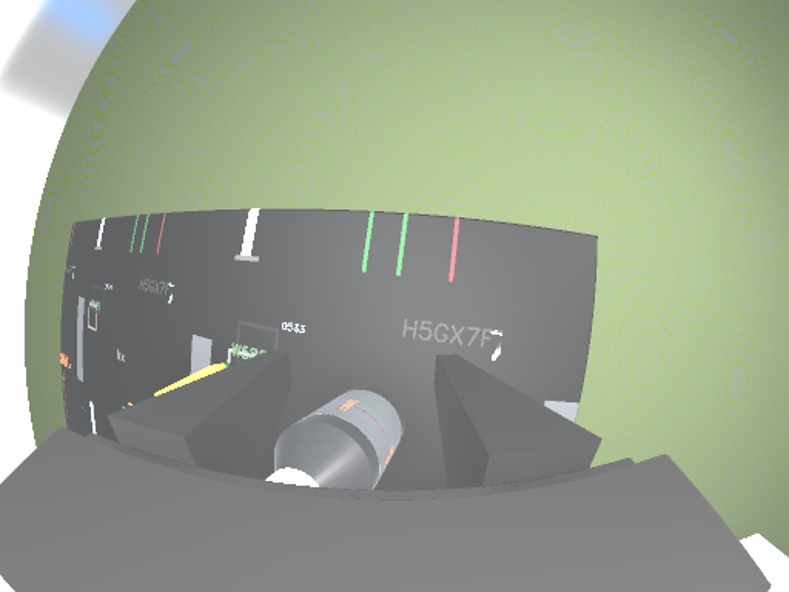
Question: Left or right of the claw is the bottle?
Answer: The answer is left.

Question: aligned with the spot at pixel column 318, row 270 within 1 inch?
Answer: No.

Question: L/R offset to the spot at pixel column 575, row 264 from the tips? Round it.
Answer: About 6 inches to the right, I think.

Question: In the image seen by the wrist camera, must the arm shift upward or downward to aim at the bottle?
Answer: Direction: down.

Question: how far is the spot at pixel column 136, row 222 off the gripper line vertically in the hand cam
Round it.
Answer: Should be 2 inches up.

